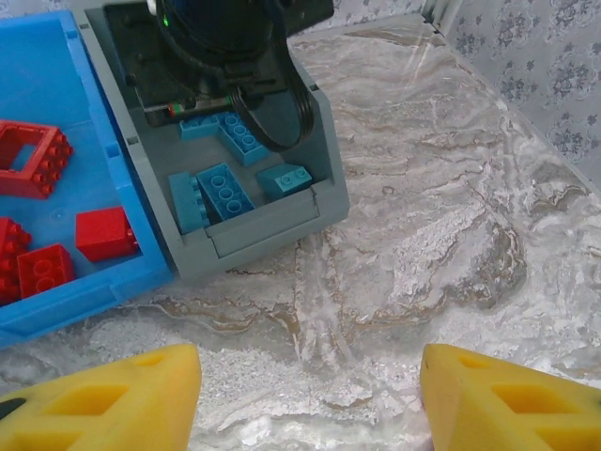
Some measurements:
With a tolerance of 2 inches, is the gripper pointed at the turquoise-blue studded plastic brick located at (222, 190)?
no
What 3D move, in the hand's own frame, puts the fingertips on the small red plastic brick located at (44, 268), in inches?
8.4 inches left, 3.3 inches down, 7.0 inches forward
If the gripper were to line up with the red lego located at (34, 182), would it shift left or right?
left
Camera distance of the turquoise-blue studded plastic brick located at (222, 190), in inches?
13.3 inches
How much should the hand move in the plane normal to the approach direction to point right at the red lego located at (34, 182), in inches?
9.6 inches left, 1.3 inches down
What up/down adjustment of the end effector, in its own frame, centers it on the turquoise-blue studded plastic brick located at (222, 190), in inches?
1.8 inches down
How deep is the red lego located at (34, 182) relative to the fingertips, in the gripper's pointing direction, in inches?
9.3 inches
